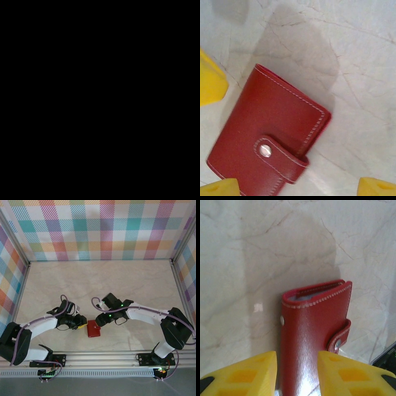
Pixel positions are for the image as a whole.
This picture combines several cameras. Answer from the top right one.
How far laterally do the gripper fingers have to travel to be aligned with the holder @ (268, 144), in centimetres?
left 2
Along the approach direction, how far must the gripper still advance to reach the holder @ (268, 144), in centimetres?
6
